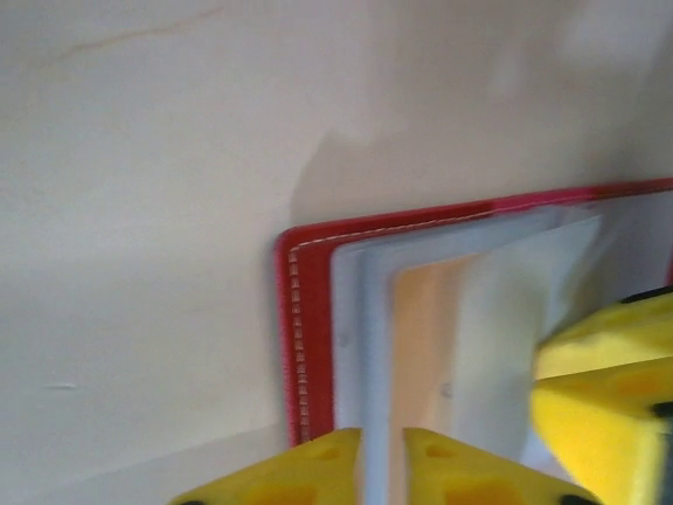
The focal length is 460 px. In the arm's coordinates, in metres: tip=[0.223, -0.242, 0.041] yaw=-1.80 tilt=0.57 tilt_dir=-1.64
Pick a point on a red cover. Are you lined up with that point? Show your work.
Red cover: at (305, 248)
Going straight down, the gripper lands at: (334, 399)
Error right in the image ~ -0.004 m
Error up in the image ~ 0.038 m
Image right, in the arm's axes = (cos(yaw), sin(yaw)) = (cos(-1.80), sin(-1.80)) = (-0.227, -0.974)
Image up, in the arm's axes = (-sin(yaw), cos(yaw)) = (0.974, -0.227)
Move = error right * image right + error up * image up = -0.004 * (-0.227, -0.974) + 0.038 * (0.974, -0.227) = (0.038, -0.005) m
Goal = tip + move = (0.223, -0.242) + (0.038, -0.005) = (0.261, -0.247) m
Distance to move = sqrt(0.038**2 + (-0.005)**2) = 0.038 m
Lined up (within 0.02 m)? 0.038 >= 0.02, so no
